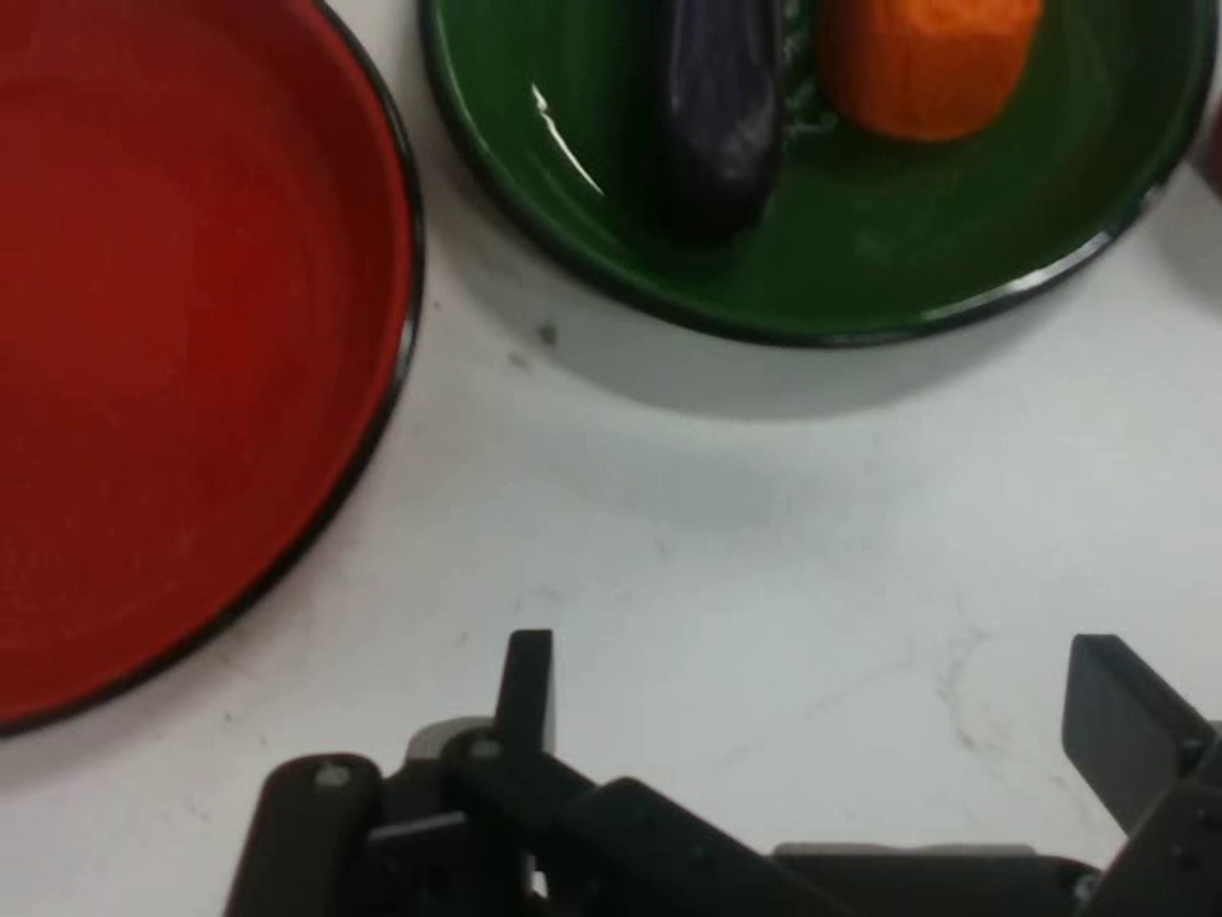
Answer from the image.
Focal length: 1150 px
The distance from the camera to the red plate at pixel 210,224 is 33.4 centimeters.
